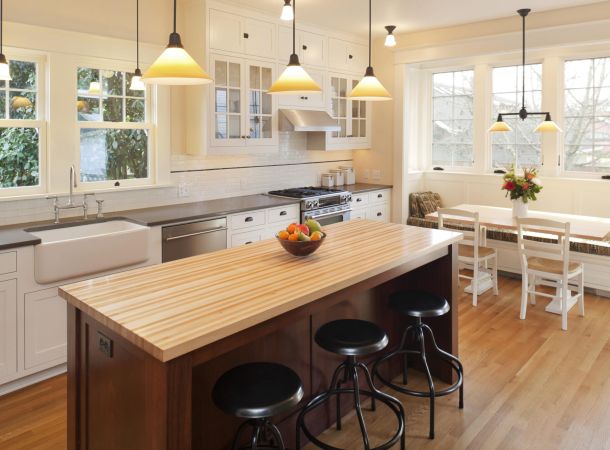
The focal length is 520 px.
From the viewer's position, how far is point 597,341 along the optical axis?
4.17 meters

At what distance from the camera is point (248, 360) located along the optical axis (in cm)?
245

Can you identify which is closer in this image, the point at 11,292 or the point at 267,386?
the point at 267,386

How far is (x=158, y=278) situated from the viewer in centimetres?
244

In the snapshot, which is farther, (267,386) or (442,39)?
(442,39)

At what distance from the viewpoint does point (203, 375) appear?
2213 mm

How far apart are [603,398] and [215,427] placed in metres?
2.47

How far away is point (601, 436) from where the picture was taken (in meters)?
2.83

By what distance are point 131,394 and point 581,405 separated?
2.69 metres

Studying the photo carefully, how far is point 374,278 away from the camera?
2672 mm

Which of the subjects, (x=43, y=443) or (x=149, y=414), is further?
(x=43, y=443)

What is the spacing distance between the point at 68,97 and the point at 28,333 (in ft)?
6.04

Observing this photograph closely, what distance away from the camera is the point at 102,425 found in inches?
82.9

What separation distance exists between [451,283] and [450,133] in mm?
4271

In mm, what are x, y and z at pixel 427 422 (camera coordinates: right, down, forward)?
(705, 1136, 2975)

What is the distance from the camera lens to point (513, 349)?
402 centimetres

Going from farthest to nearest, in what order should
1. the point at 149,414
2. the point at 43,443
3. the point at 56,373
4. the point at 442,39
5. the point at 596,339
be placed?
the point at 442,39
the point at 596,339
the point at 56,373
the point at 43,443
the point at 149,414

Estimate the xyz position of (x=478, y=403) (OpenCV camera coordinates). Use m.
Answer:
(1.07, 1.10, 3.19)

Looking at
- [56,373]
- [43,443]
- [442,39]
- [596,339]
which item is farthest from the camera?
[442,39]

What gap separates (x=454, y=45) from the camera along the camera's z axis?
568cm

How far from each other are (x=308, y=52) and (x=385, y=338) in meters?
3.96

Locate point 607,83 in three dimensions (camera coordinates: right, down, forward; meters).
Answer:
(3.44, -1.61, 5.88)

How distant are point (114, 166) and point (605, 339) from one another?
4.34 meters
